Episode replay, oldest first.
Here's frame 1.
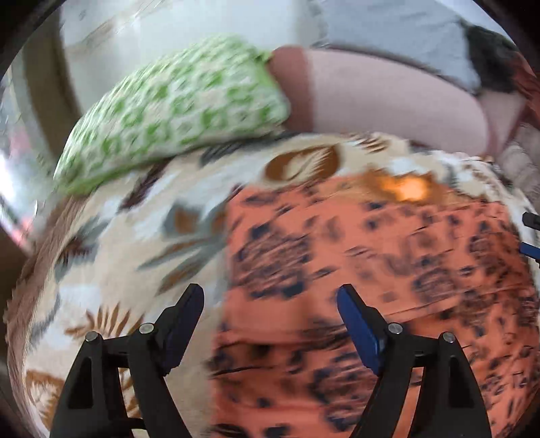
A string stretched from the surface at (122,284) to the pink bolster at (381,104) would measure 63.6 centimetres.
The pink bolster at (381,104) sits 38.7 centimetres from the camera.
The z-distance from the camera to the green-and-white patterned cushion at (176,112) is 29.7 centimetres.
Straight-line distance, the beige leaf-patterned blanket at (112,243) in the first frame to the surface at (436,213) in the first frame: 53.3 centimetres.
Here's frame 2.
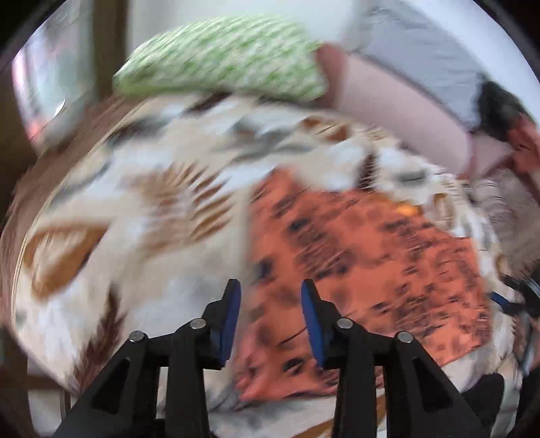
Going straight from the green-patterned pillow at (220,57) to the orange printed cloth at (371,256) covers 49.1 centimetres.
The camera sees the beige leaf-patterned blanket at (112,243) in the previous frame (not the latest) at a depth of 27.0 centimetres.
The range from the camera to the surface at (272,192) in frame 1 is 27.8 centimetres.
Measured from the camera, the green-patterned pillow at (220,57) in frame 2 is 32.9 centimetres away.
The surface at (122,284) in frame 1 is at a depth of 21.9 centimetres.
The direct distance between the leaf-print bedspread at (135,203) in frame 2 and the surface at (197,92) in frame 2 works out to 35.0 centimetres.
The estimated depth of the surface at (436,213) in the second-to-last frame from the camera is 25.1 centimetres.
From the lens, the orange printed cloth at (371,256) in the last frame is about 22.9 centimetres away.
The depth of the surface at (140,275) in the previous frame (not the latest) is 22.7 centimetres.
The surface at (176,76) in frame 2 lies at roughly 33.2 centimetres from the camera.
